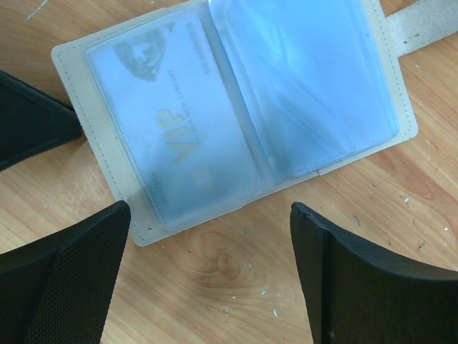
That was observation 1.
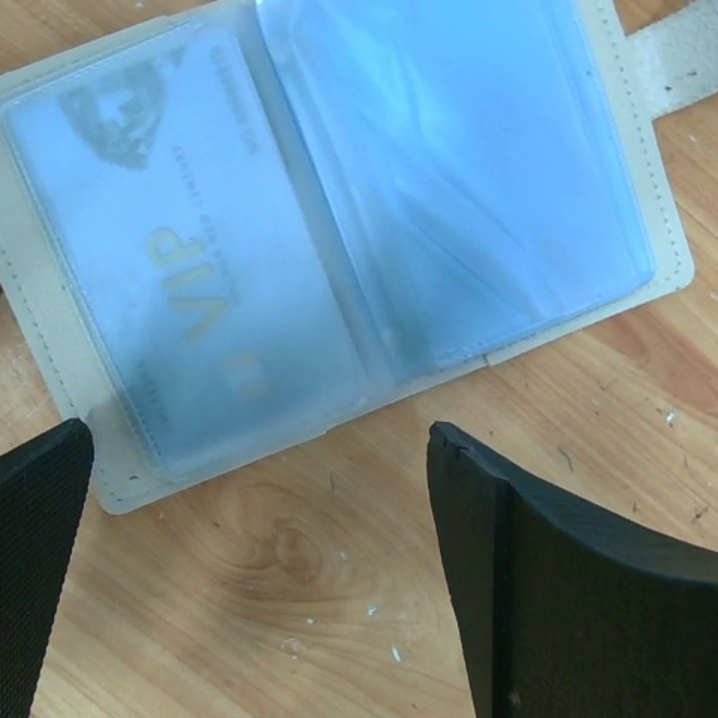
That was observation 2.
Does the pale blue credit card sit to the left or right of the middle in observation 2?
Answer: left
